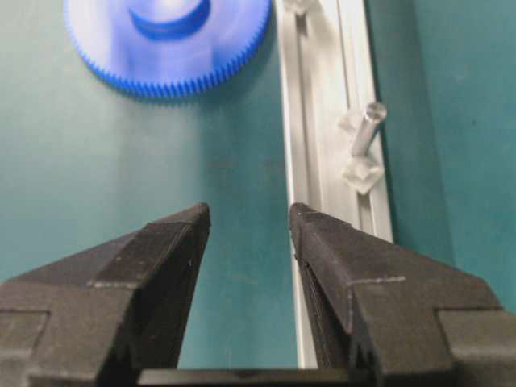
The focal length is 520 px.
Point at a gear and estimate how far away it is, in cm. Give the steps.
Position in the image: (165, 44)
Opposite edges: (76, 49), (256, 49)
Apparent span = 256 - 76 = 180 px
Physical span ≈ 13.1 cm
Distance from the camera = focal length × physical span / apparent span = 520 × 13.1 / 180 = 37.8 cm
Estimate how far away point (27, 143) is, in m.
0.36
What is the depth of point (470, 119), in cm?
36.1
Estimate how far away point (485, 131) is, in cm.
35.9
